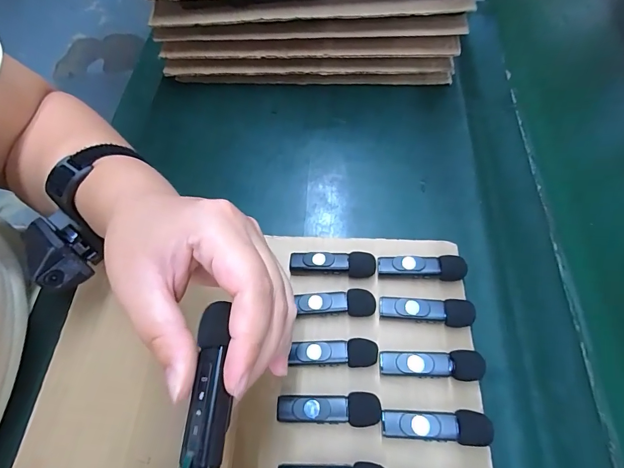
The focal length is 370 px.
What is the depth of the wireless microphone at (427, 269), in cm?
28.2
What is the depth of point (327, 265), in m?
0.279
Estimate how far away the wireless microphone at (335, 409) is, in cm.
23.8
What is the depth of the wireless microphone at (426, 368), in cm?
24.8
